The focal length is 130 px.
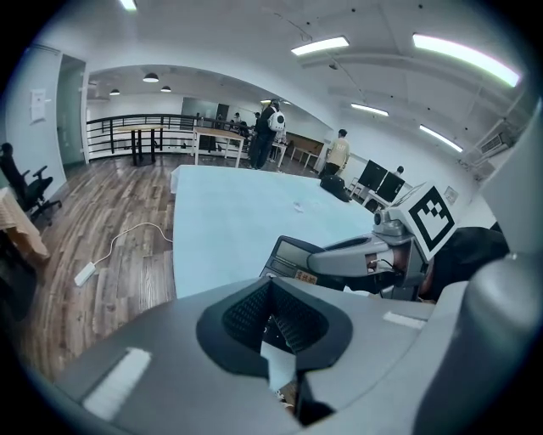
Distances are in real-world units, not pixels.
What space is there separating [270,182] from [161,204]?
4.562 ft

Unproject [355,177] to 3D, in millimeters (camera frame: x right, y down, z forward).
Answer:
(3311, -1440, 4348)

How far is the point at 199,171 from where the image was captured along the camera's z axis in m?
0.523

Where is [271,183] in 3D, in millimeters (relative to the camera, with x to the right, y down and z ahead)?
(1, -160, 646)

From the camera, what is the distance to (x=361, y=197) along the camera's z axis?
14.552 feet

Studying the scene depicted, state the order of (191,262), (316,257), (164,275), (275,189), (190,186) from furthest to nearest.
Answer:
(164,275) > (275,189) > (190,186) > (191,262) > (316,257)

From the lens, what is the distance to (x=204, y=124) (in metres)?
3.170

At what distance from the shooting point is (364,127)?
3.593m

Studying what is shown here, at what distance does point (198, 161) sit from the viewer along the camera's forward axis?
8.279 feet

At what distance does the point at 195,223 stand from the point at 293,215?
0.319 meters

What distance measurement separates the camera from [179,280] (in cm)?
17.1

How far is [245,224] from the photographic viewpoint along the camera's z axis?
1.108 feet

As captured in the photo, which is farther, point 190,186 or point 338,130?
point 338,130

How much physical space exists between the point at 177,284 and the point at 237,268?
109 millimetres

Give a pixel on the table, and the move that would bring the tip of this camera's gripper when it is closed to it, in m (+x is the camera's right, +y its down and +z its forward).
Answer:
(279, 145), offset (0.259, -2.191, 3.549)

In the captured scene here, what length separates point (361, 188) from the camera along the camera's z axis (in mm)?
4366

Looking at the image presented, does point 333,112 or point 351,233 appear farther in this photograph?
point 333,112

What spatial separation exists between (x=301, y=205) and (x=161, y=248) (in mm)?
1126
